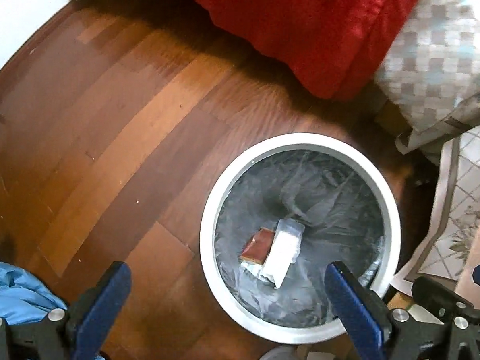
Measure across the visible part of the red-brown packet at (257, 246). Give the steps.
True size ~ 7.4 cm
Endpoints: (250, 261), (266, 228)
Size in the image = sqrt((266 - 250)**2 + (261 - 228)**2) = 37 px
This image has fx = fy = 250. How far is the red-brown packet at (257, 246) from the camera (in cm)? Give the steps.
Distance = focal length * true size / size in the image = 250 * 7.4 / 37 = 50.0 cm
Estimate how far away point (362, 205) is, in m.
0.31
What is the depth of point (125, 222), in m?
0.55
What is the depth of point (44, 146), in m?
0.62
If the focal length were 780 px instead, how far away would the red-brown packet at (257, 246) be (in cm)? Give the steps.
Distance = focal length * true size / size in the image = 780 * 7.4 / 37 = 156.0 cm
